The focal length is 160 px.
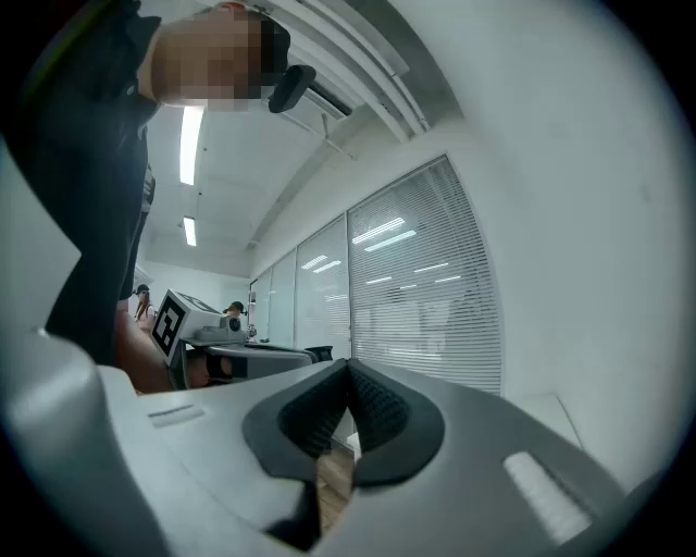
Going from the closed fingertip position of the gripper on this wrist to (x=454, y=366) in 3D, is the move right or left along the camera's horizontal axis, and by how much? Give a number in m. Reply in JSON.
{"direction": "right", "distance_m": 0.645}

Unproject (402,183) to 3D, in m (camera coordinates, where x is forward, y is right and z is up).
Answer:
(1.324, 0.487, 0.853)

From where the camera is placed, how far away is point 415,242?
1.17 meters

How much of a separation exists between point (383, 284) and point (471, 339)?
2.443ft

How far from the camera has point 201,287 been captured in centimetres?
401.3

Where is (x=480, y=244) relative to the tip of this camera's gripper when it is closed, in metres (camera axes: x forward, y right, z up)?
(0.733, 0.807, 0.260)

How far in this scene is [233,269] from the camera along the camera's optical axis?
476.2 centimetres

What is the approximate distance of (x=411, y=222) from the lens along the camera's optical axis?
121.8 cm

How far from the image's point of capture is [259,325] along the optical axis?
3.70 m

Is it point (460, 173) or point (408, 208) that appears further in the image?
point (408, 208)

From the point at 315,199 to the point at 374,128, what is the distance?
52.41 inches

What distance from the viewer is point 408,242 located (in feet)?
3.99

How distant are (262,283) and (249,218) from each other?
1.68m

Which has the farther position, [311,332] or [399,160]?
[311,332]

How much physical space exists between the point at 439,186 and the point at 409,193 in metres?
0.27

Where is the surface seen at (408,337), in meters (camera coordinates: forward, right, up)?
(1.090, 0.421, -0.421)

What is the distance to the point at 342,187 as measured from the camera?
198.0 centimetres

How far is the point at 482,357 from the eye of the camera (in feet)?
2.39

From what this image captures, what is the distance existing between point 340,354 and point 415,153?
2.01m

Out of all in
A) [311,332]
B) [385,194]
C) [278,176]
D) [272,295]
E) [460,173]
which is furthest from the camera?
[272,295]

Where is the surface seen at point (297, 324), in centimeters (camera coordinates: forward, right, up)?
(224.4, -73.0, -66.4)

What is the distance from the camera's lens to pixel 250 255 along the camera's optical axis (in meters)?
5.17

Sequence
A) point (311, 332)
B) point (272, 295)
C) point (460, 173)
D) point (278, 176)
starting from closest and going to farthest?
1. point (460, 173)
2. point (311, 332)
3. point (278, 176)
4. point (272, 295)

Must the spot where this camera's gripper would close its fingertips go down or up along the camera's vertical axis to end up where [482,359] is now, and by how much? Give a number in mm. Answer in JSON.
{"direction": "down", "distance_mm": 407}

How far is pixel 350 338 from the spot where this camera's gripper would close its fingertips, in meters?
1.44

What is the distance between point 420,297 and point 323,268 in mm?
1230

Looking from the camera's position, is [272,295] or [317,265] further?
[272,295]
